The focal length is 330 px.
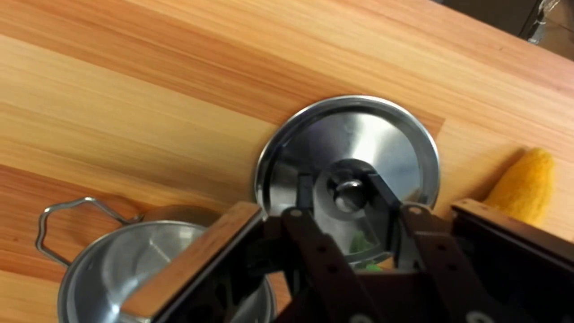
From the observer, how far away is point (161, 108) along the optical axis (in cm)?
15.5

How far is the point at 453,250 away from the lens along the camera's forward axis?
9.4 centimetres

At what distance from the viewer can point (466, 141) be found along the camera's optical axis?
17.1 centimetres

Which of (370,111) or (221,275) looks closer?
(221,275)

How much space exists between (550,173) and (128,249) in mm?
214

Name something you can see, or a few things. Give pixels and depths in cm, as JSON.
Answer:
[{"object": "round knob", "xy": [351, 197], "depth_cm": 15.6}, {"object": "silver lid", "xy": [394, 144], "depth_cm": 16.7}]

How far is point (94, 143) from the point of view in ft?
0.52

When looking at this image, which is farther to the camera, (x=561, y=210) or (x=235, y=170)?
(x=561, y=210)

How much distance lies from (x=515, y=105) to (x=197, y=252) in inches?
6.61

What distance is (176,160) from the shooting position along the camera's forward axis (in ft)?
0.54

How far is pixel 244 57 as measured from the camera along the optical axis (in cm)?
15.1

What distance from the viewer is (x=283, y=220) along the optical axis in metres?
0.12

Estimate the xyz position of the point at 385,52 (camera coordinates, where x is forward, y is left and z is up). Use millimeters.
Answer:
(155, -46, 52)

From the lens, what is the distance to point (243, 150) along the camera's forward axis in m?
0.16

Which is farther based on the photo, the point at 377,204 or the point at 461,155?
the point at 461,155

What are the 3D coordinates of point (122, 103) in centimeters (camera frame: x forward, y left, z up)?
(15.3, 7.7, 2.7)

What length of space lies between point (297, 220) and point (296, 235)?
0.47 inches

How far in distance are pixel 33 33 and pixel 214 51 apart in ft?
0.25
